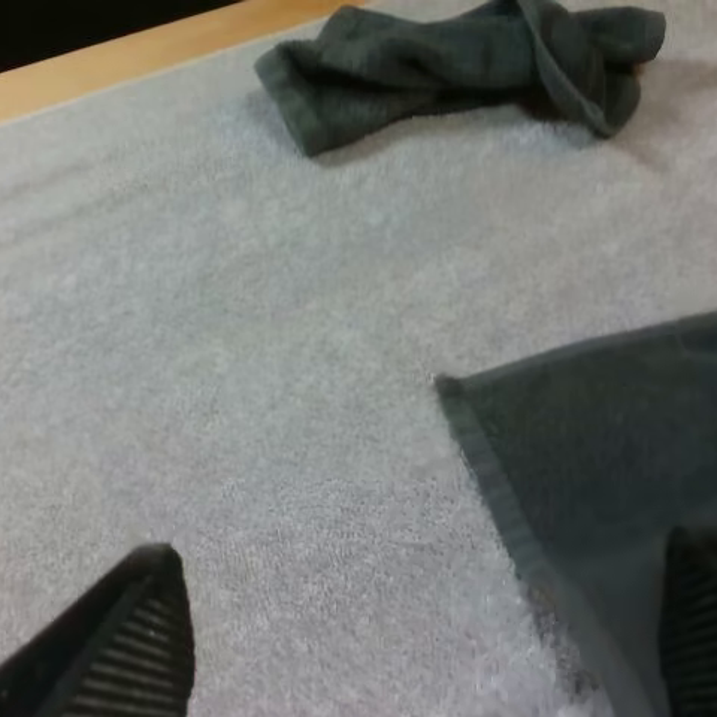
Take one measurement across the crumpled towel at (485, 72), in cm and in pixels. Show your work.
Physical size ≈ 26.1 cm
Edges: (263, 86), (647, 62)
Size in pixels = √((647 - 263)² + (86 - 62)²) = 385 px
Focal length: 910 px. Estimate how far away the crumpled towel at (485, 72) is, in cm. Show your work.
Distance = focal length · physical size / size in pixels = 910 · 26.1 / 385 = 61.7 cm
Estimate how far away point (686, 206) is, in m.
0.547
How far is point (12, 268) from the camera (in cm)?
49.9
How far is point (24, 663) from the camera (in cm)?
7.5
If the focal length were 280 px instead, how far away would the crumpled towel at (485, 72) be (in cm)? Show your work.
Distance = focal length · physical size / size in pixels = 280 · 26.1 / 385 = 19.0 cm
